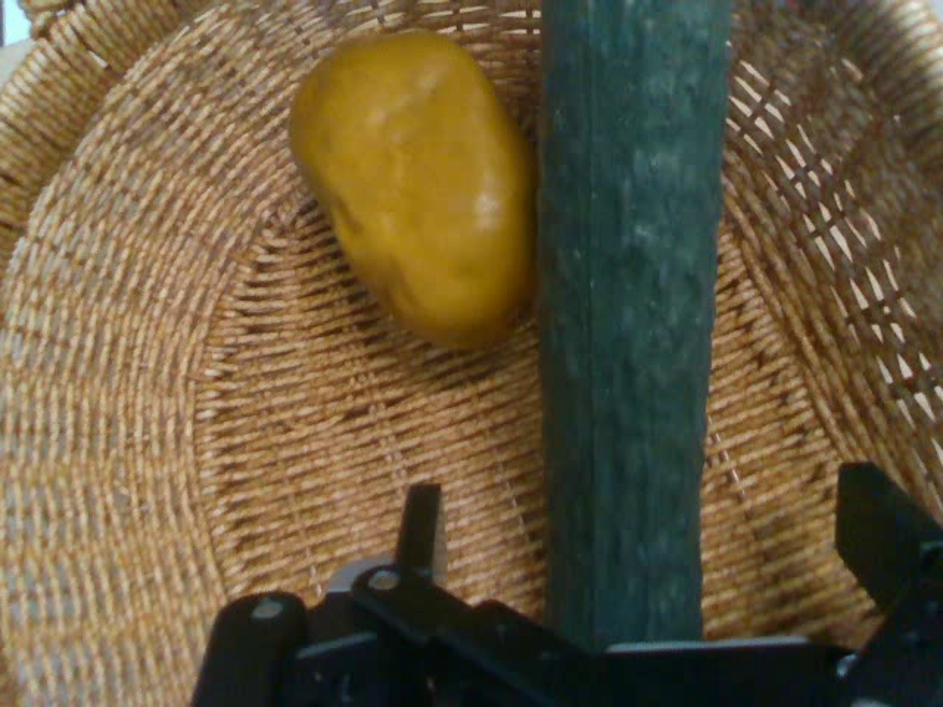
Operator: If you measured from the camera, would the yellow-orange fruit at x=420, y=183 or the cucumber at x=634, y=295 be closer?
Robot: The cucumber.
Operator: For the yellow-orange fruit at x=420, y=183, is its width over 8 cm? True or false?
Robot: False.
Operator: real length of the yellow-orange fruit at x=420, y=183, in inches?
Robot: ~3.4 in.
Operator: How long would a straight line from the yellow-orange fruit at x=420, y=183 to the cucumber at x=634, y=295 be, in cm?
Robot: ~6.3 cm.
